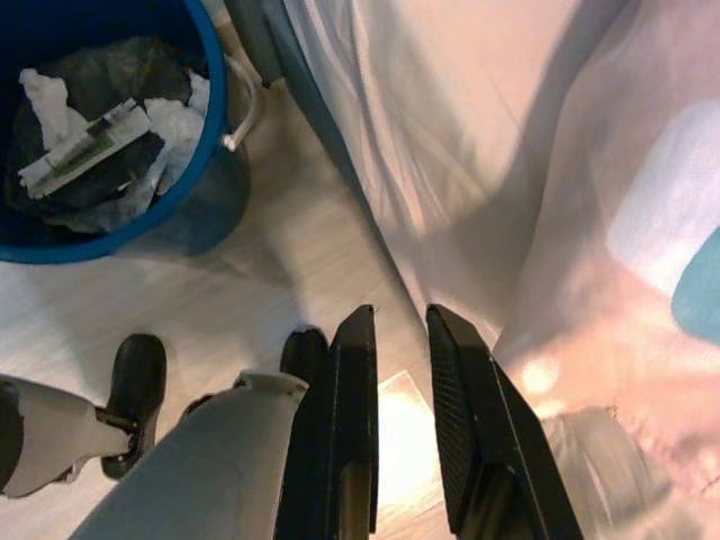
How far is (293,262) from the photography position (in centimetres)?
67.0

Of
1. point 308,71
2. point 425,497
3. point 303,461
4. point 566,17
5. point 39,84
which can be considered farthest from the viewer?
point 425,497

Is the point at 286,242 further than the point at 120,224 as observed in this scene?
Yes

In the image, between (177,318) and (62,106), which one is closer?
(62,106)

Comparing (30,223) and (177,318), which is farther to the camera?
(177,318)

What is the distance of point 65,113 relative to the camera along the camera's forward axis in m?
0.509

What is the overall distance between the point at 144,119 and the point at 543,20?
45.7 cm

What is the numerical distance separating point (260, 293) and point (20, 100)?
36.5 cm

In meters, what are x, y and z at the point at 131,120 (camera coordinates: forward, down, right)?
(0.521, -0.166, -0.269)

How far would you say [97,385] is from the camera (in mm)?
630

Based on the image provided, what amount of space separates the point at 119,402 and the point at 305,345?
0.777ft

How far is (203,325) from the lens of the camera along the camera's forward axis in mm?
650

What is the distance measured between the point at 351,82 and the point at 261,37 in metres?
0.332

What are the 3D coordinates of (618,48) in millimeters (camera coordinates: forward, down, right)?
(157, -75, 88)

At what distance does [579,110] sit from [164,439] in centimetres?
21.8

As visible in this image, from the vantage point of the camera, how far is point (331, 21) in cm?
28.9

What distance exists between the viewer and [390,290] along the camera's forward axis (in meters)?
0.673

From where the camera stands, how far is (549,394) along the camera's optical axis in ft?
0.432

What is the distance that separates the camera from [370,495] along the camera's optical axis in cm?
7.0

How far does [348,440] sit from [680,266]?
10.4 cm

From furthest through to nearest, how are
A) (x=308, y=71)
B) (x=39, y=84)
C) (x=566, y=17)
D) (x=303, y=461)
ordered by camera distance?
1. (x=39, y=84)
2. (x=308, y=71)
3. (x=566, y=17)
4. (x=303, y=461)

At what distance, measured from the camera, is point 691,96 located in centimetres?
13.0

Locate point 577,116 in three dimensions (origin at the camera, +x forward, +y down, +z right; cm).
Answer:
(16.2, -5.3, 7.6)
